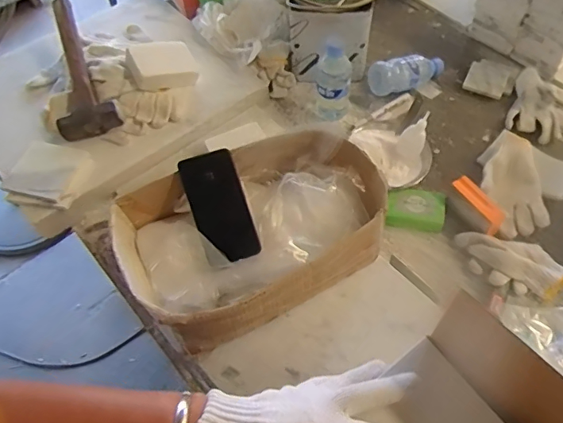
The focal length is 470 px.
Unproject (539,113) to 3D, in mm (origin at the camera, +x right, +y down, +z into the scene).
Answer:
(475, -181, 832)

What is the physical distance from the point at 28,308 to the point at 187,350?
111.8 cm

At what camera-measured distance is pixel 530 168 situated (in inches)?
29.74

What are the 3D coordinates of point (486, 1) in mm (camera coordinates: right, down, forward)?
(403, -413, 896)

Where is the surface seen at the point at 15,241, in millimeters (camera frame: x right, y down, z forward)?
(-871, 98, 1613)

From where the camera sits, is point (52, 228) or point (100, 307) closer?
point (52, 228)

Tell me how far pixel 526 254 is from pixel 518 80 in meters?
0.40

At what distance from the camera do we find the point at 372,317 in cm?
69.1

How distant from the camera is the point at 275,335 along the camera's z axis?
2.184ft

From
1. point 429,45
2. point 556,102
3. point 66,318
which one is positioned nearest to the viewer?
point 556,102

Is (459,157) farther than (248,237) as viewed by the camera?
Yes

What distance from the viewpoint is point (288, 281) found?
615 millimetres

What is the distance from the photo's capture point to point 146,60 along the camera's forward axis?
0.83m

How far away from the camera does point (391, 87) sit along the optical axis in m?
0.87

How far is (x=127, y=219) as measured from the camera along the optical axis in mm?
682

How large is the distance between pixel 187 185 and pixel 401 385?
1.397ft

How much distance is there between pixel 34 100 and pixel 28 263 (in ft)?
2.89

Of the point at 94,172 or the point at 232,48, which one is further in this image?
the point at 232,48

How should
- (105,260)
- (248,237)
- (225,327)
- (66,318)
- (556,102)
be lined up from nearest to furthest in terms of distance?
(225,327)
(248,237)
(105,260)
(556,102)
(66,318)

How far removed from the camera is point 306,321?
673mm

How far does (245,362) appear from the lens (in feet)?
2.14

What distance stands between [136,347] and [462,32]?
1260mm

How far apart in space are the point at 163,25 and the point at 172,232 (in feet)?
1.61
